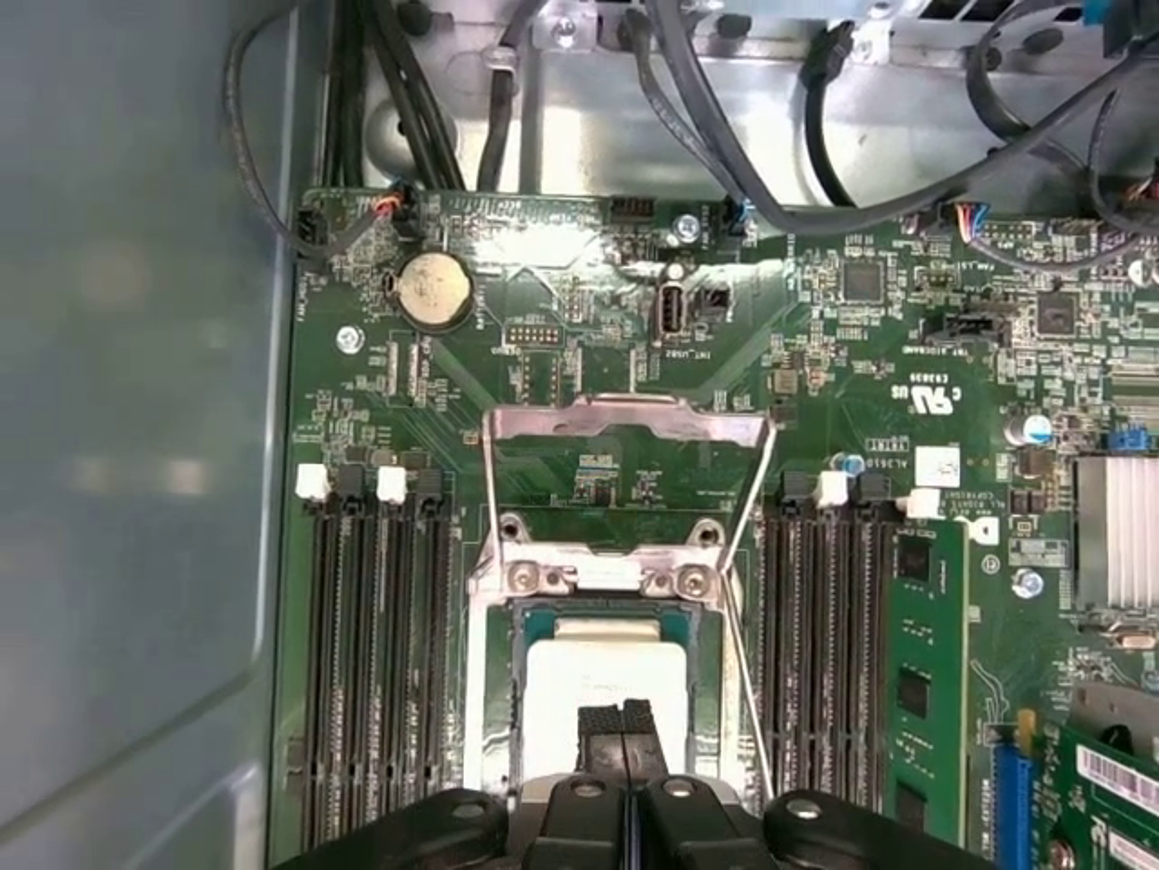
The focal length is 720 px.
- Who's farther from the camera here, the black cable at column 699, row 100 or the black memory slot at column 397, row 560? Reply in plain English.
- Ranking the black cable at column 699, row 100 and the black memory slot at column 397, row 560 by depth, the farther comes out as the black memory slot.
